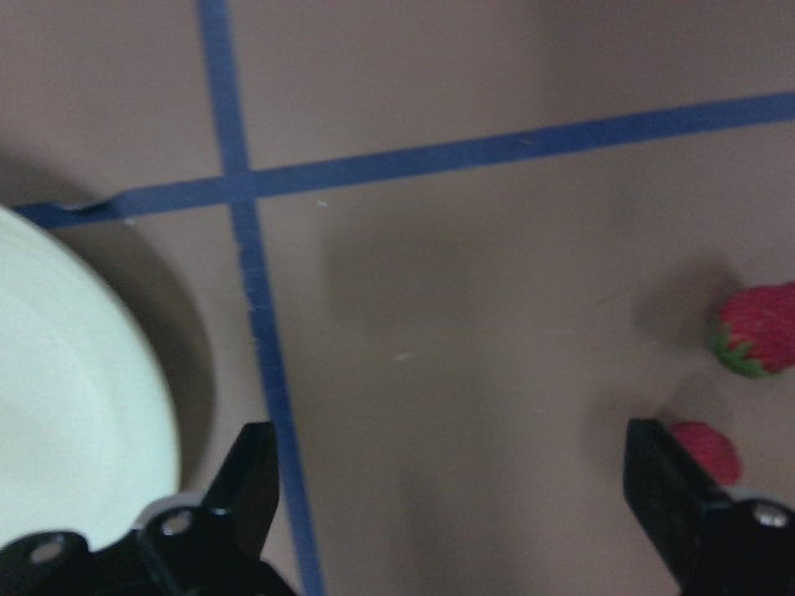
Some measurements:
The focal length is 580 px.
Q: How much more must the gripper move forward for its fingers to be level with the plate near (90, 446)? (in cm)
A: 5.5
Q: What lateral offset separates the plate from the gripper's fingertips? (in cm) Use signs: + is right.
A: -13.4
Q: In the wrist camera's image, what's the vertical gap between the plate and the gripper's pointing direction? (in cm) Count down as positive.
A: +3.2
